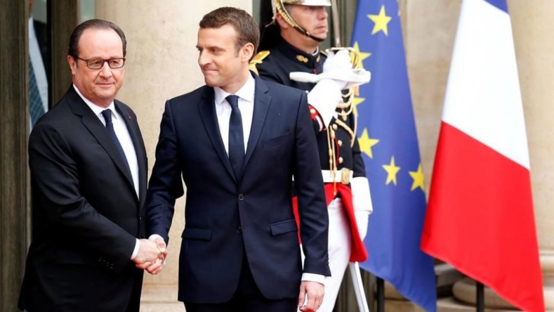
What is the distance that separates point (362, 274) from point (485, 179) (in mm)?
1599

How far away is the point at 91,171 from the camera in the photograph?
259 inches

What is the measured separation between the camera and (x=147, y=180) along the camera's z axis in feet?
25.9

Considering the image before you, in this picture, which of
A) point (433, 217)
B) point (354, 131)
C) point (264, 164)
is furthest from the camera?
point (433, 217)

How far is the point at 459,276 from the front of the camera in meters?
12.5

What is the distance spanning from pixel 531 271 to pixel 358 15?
173cm

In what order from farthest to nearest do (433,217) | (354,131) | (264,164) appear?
1. (433,217)
2. (354,131)
3. (264,164)

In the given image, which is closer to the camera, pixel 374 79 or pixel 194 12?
pixel 194 12

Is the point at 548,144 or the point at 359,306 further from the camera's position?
the point at 548,144

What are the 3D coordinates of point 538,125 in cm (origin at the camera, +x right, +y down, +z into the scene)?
(155, -18, 1135)

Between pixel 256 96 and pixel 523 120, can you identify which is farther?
pixel 523 120

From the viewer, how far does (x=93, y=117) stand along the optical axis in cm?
670

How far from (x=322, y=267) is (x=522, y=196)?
415 cm

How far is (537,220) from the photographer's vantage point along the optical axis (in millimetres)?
11398

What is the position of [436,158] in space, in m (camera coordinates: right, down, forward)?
(0.90, 0.02, 10.79)

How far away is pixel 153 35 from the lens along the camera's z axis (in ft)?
29.6

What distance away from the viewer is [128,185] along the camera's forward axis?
6698mm

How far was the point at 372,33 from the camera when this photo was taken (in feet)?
35.5

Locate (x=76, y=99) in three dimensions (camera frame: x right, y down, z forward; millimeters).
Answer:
(-703, -199, 6735)

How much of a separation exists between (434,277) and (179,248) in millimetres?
2500

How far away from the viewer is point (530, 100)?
37.3 feet

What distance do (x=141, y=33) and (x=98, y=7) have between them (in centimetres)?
66

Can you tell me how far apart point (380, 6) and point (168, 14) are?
2149 millimetres
